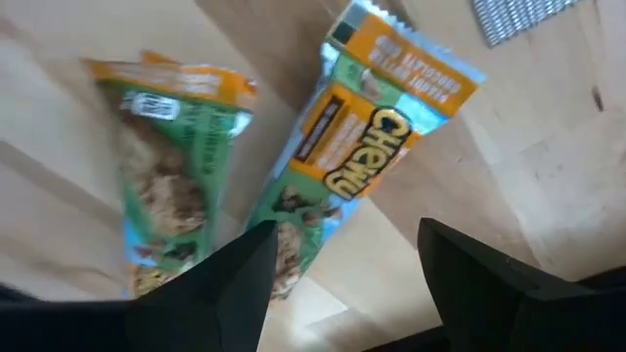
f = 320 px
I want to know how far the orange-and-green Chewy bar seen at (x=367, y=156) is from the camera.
4 inches.
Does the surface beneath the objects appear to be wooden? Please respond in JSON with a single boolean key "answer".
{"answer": true}
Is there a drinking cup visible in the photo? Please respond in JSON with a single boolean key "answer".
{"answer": false}
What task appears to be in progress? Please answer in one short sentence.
The gripper appears to be reaching to pick up a wrapped snack bar.
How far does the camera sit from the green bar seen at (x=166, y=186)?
4 inches.
